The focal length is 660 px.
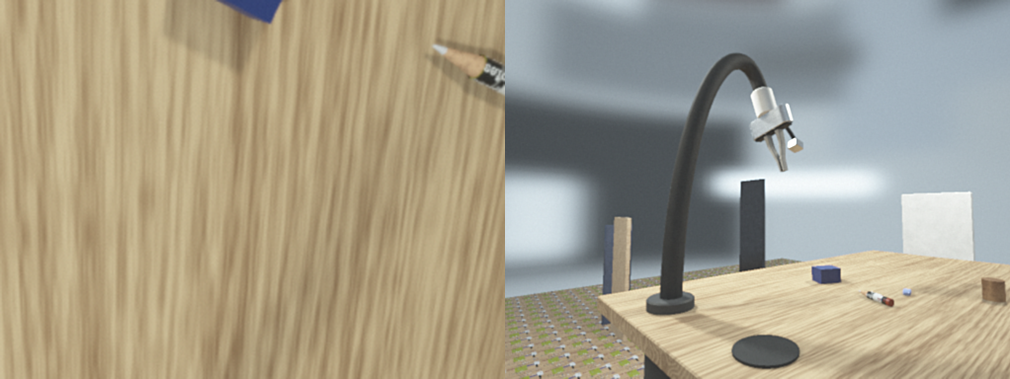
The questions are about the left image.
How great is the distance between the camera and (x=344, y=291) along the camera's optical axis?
44.2 centimetres

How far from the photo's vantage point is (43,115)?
1.154 feet

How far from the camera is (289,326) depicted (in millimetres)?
439

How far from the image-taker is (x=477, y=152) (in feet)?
1.428

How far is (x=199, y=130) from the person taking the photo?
1.241 ft

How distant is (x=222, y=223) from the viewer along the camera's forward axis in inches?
15.80

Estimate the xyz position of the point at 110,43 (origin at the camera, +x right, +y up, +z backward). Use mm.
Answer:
(-75, 77, -350)

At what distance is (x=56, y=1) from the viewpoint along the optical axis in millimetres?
335

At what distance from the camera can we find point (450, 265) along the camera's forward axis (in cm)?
45.9

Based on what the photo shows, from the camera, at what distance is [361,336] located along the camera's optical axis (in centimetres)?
45.8
